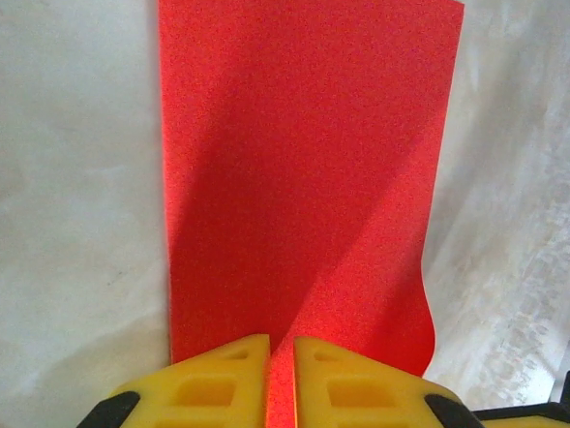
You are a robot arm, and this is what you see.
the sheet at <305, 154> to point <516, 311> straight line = 247 mm
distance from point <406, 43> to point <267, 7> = 46 mm
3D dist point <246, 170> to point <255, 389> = 40 mm
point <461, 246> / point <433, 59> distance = 86 mm
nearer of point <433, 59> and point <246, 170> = point <246, 170>
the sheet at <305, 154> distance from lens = 83 mm
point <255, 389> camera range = 65 mm
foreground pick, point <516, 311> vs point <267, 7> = point <267, 7>
